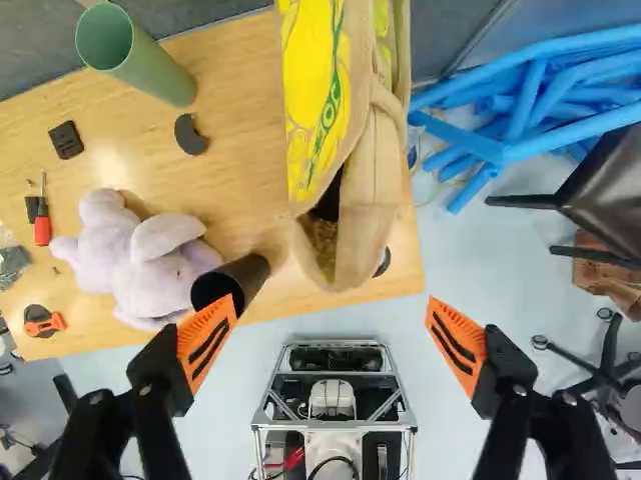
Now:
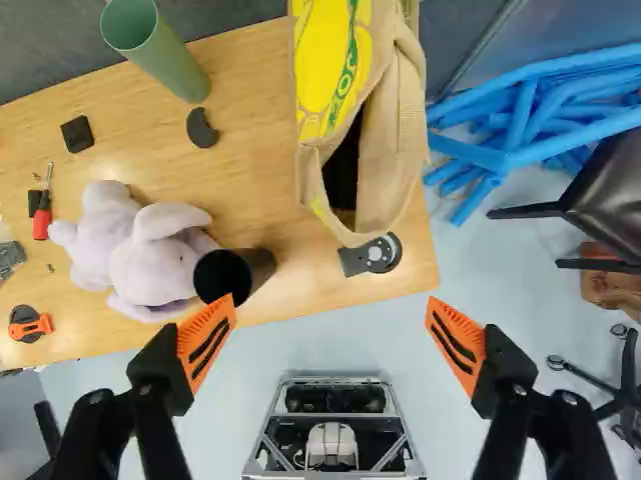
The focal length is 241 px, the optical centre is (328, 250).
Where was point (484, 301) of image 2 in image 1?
[475, 285]
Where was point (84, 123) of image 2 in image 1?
[71, 129]
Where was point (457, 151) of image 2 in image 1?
[456, 138]
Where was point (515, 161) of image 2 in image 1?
[512, 156]
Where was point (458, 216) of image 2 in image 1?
[455, 204]
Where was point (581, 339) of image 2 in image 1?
[566, 322]
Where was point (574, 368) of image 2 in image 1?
[557, 348]
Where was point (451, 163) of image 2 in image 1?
[451, 148]
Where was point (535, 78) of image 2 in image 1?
[544, 58]
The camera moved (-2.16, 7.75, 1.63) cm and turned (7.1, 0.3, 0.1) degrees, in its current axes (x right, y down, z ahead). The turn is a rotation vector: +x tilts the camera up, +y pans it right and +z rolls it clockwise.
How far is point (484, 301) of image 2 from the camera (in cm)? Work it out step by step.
In image 1: (475, 285)
Lens distortion: small
With the camera's turn undone = (475, 285) rotated by (-7.1, -0.3, -0.1) degrees = (477, 316)
Disparity in y = 316 - 301 = 15 px
Pixels from centre = 316 - 250 = 66 px
Depth = (focal length * move down - pixels from centre * move ahead) / disparity = (241 * 7.75 - 66 * 1.63) / 15 = (1867.75 - 107.58) / 15 = 1760.17 / 15 = 117.3 cm
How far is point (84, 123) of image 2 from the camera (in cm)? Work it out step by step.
In image 1: (71, 129)
Lens distortion: too large to triangulate
Estimated depth ≈ 49.2 cm
